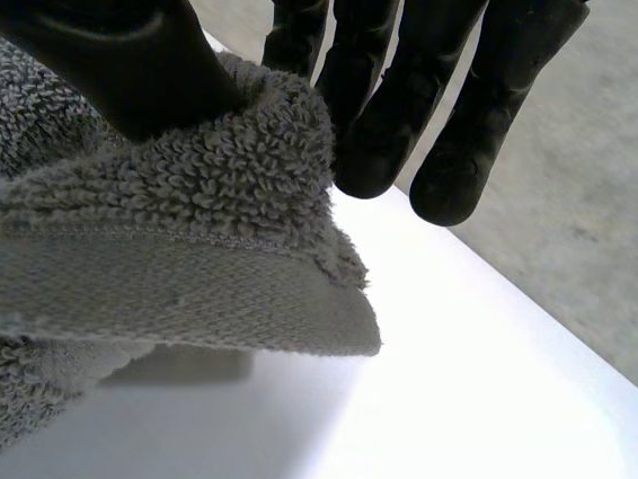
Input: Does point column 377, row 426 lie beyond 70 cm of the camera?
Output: Nope.
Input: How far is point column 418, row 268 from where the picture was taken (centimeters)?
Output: 50.0 cm from the camera.
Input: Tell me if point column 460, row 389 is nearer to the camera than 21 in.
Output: Yep.
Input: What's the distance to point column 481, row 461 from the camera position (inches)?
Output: I'd estimate 13.9 in.
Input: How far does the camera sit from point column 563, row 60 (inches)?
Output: Roughly 21.1 in from the viewpoint.
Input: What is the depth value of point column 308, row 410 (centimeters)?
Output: It's 31.5 cm away.
